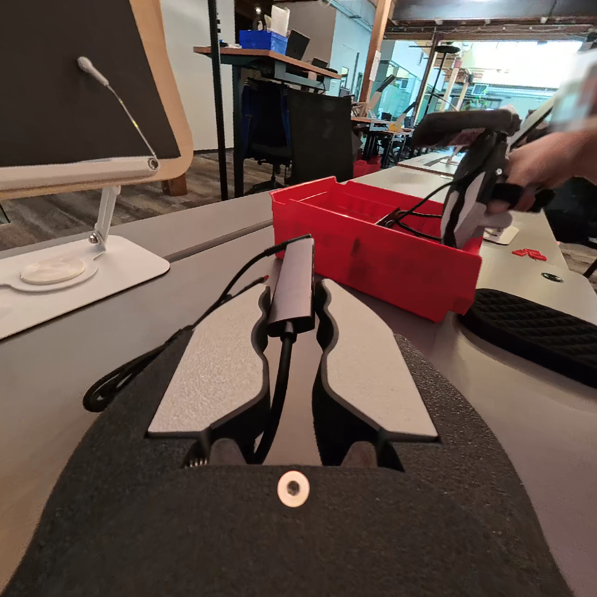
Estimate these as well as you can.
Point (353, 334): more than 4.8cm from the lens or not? yep
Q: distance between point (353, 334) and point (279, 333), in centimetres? 3.9cm
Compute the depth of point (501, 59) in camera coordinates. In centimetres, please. 509.6cm
